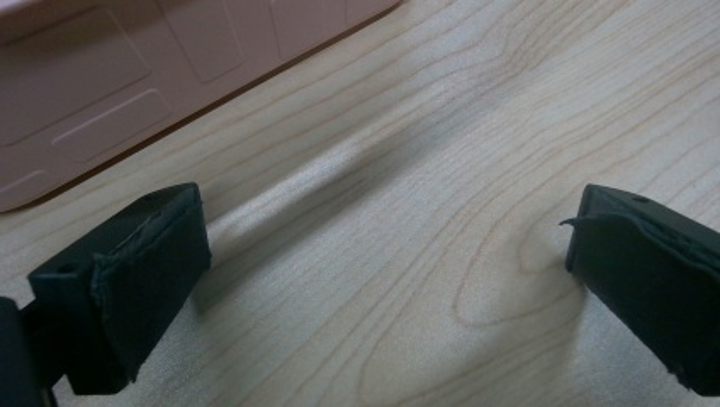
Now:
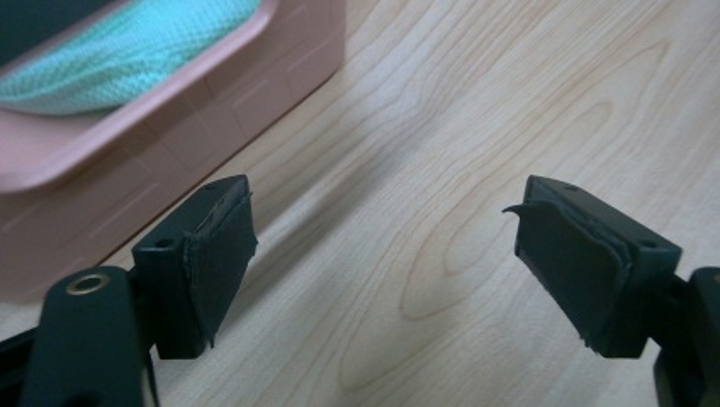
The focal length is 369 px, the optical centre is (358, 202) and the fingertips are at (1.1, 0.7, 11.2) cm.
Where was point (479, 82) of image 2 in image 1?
[584, 39]
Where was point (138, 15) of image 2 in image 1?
out of view
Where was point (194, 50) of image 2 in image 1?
out of view
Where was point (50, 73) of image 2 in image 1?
out of view
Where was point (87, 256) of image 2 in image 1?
[49, 171]
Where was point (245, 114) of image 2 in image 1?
[285, 23]
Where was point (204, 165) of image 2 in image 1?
[223, 81]
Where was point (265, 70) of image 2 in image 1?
out of view
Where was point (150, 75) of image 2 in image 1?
out of view
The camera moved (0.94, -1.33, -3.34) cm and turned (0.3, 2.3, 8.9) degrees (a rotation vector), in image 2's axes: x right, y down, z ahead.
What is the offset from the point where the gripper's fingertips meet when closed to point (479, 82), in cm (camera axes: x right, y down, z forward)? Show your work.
Match in image 1: (584, 39)
Lens distortion: small
With the camera's turn undone = (584, 39) rotated by (-0.3, -2.3, -8.9) degrees = (537, 14)
Disparity in y = 14 - 82 = -68 px
Pixels from centre = 14 - 202 = -188 px
Depth = (focal length × move down - pixels from centre × move ahead) / disparity = (369 × (-1.33) - (-188) × (-3.34)) / (-68) = (-490.77 - 627.92) / (-68) = -1118.69 / (-68) = 16.5 cm
Right of the camera = (x - centre x) × depth / focal length = (479 - 358) × 16.5 / 369 = 5.4 cm
Down from the camera = (y - centre y) × depth / focal length = (82 - 202) × 16.5 / 369 = -5.4 cm
From the fingertips = (right, down, depth) - fingertips = (5.4, -5.4, 16.5) - (1.1, 0.7, 11.2) = (4.3, -6.1, 5.3) cm
Would the fingertips close on that exact spot? no
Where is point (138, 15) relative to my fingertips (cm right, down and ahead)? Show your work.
Match in image 1: out of view, so can't triangulate
Depth by eye ≈ 13.5 cm
Right of the camera ≈ -8.2 cm
Down from the camera ≈ -6.9 cm
From the fingertips = (right, down, depth) - fingertips = (-8.2, -6.9, 13.5) - (1.1, 0.7, 11.2) = (-9.3, -7.6, 2.3) cm
Would the fingertips close on that exact spot? no
